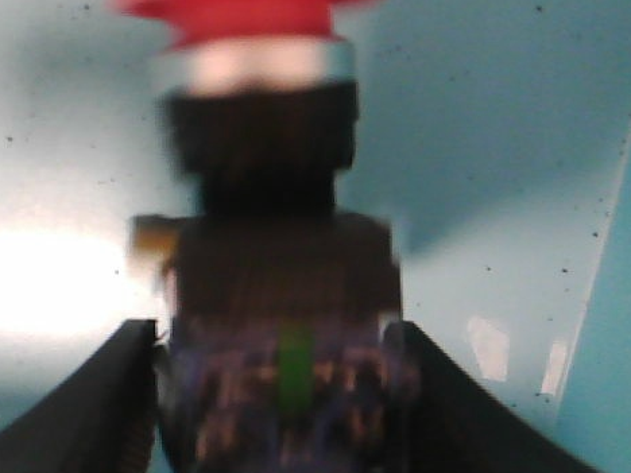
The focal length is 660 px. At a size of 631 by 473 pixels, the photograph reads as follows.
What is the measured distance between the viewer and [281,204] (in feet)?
0.348

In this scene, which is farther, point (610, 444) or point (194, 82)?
point (610, 444)

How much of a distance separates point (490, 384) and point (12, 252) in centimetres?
12.0

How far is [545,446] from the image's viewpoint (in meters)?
0.080

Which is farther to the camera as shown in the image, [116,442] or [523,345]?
[523,345]

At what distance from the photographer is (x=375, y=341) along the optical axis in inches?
3.81

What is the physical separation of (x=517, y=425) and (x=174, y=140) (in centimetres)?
6.8

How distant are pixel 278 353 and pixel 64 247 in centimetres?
7.7

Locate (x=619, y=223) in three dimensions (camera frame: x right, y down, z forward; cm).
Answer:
(6.6, -0.3, 15.1)

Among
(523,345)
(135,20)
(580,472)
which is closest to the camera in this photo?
(580,472)

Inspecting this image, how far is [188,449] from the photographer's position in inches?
3.75

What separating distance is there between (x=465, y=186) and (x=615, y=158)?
0.032 metres

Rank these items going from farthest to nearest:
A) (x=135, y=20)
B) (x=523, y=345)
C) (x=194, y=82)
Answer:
(x=523, y=345) → (x=135, y=20) → (x=194, y=82)

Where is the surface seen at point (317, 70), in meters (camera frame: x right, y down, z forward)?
(0.000, -0.026, 0.103)

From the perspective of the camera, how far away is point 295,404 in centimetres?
9.3

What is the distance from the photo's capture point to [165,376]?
0.327 ft

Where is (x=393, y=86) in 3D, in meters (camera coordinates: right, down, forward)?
(0.017, -0.033, 0.146)

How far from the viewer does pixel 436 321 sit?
0.543ft

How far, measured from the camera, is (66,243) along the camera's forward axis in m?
0.148

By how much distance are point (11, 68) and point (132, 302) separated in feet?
0.192

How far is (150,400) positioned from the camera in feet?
0.323

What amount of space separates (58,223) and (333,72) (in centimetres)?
7.6

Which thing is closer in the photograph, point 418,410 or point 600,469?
point 418,410
